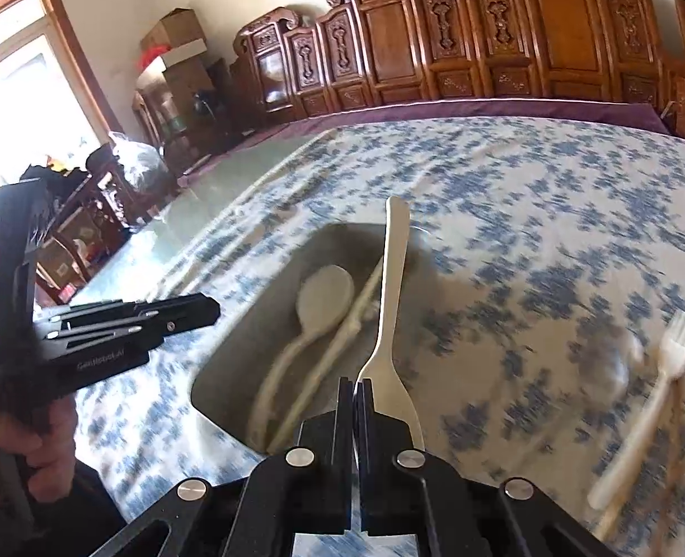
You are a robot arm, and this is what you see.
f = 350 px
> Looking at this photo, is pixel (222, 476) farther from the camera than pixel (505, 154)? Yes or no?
no
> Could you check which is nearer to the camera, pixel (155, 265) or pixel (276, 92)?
pixel (155, 265)
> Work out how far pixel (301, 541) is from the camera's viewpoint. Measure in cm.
Its depth is about 16.8 centimetres.
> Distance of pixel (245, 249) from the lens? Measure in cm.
It's about 47.0 centimetres away.
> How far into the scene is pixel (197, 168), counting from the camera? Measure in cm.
Approximately 153.9 centimetres.
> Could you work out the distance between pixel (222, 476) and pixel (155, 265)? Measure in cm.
Close to 47.2 centimetres.
